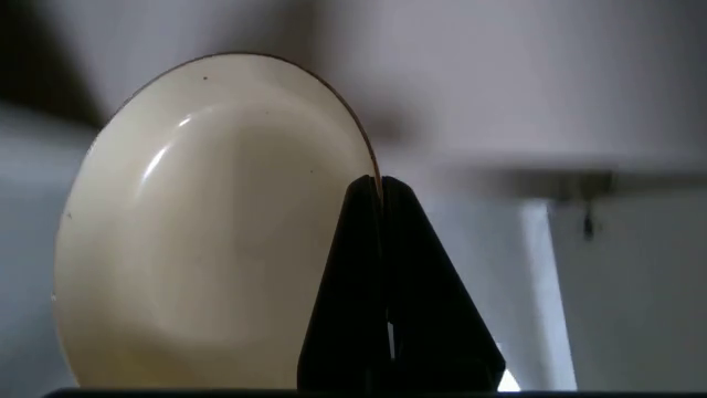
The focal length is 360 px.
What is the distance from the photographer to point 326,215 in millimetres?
167

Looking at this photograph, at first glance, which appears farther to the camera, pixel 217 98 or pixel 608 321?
pixel 608 321

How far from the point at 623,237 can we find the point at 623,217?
0.056 feet

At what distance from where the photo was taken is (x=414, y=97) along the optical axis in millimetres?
226

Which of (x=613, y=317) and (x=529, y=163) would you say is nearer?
(x=529, y=163)

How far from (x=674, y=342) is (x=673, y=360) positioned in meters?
0.014

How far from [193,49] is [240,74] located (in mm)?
130

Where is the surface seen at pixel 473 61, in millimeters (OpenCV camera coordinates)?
(72, -82, 221)

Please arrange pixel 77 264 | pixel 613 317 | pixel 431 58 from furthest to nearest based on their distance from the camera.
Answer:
pixel 613 317 > pixel 431 58 > pixel 77 264

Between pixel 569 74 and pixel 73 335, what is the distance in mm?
281

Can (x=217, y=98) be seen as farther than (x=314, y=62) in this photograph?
No

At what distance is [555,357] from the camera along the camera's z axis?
1.728ft

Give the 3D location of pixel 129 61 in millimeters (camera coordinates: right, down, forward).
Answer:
(-171, -103, 276)

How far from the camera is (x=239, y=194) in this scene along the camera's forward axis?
17.8 cm

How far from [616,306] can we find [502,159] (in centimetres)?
21.5

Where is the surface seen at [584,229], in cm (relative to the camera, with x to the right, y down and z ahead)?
(23.8, 3.4, 37.6)

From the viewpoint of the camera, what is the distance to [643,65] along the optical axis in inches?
7.96

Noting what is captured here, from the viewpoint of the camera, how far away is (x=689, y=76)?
7.74 inches

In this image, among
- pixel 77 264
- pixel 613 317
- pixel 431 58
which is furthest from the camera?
pixel 613 317

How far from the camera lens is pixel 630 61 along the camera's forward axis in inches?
8.03

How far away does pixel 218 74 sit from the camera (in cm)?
16.2

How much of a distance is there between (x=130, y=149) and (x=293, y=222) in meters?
0.087

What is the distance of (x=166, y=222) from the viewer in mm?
180
